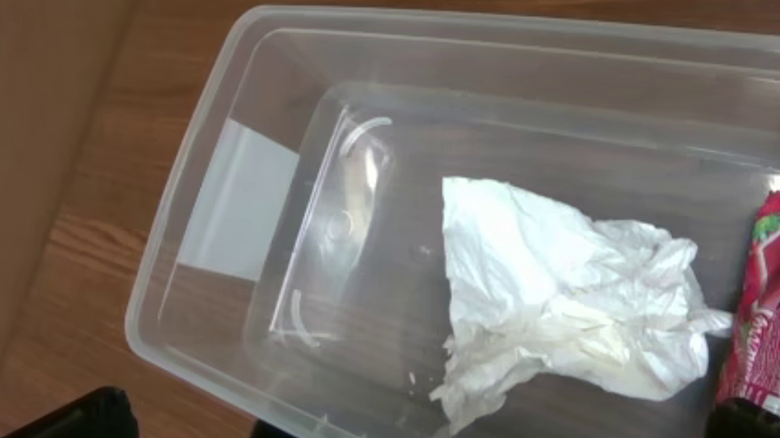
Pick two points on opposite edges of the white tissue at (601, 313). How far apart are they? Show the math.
True size ~ 12.2 cm
Endpoints: (450, 304), (729, 321)
Apparent size = sqrt((729 - 450)**2 + (321 - 304)**2) = 280 px
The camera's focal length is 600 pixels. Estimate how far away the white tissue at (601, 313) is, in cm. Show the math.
Distance from the camera = focal length * true size / apparent size = 600 * 12.2 / 280 = 26.1 cm
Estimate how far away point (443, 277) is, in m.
0.338
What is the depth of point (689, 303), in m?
0.255
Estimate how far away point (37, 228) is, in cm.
49.5
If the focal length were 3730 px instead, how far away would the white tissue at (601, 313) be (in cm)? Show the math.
Distance from the camera = focal length * true size / apparent size = 3730 * 12.2 / 280 = 162.5 cm
